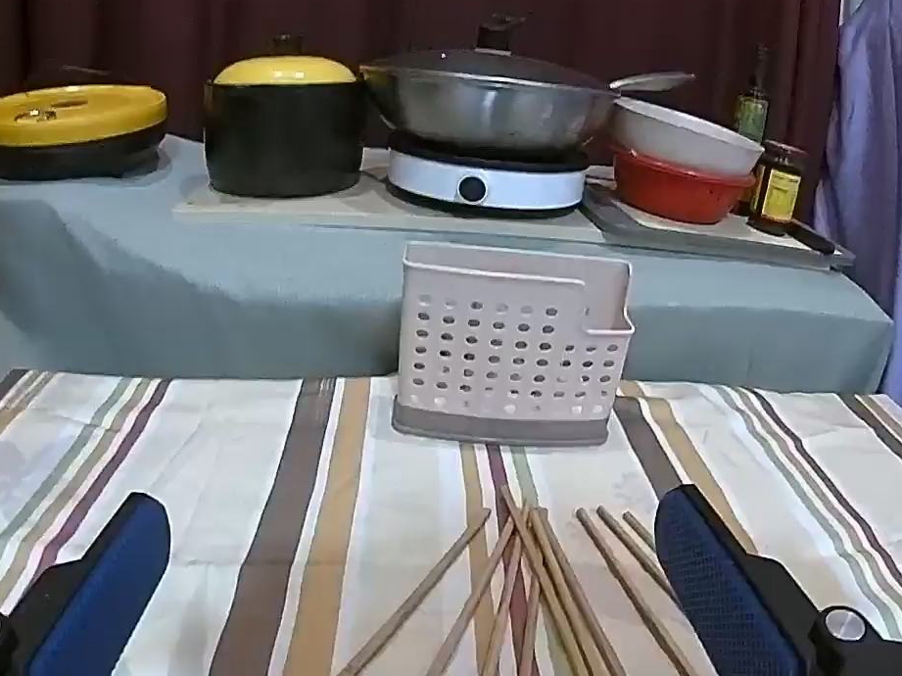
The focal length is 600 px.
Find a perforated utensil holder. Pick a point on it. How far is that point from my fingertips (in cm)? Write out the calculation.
Where the fingertips would meet: pixel (408, 488), depth: about 13.1 cm
Perforated utensil holder: pixel (512, 342), depth: about 45.7 cm
Ahead = object depth - fingertip depth = 45.7 - 13.1 = 32.6 cm
Right of the fingertips: about 8.0 cm
Down from the fingertips: about -2.7 cm
Total distance = sqrt(ahead^2 + right^2 + down^2) = sqrt(32.6^2 + 8.0^2 + (-2.7)^2) = 33.7 cm
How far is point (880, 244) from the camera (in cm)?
74.9
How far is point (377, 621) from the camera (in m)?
0.317
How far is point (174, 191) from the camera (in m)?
0.738
